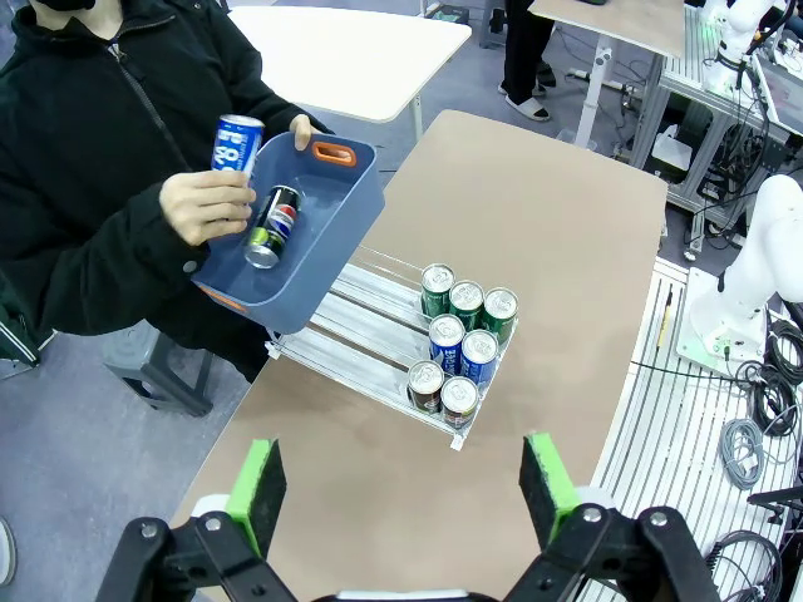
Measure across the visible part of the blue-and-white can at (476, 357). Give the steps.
Physical span ≈ 4.8 cm
Edge pixels: (462, 357), (496, 359)
Apparent span = √((496 - 462)² + (359 - 357)²) = 34 px
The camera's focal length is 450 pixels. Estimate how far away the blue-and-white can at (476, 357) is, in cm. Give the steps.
Distance = focal length · physical span / apparent span = 450 · 4.8 / 34 = 63.5 cm
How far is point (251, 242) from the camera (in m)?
0.585
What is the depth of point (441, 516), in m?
0.645
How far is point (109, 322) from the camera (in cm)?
51.8
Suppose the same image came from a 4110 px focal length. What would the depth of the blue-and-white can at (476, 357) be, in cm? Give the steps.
Distance = focal length · physical span / apparent span = 4110 · 4.8 / 34 = 580.2 cm
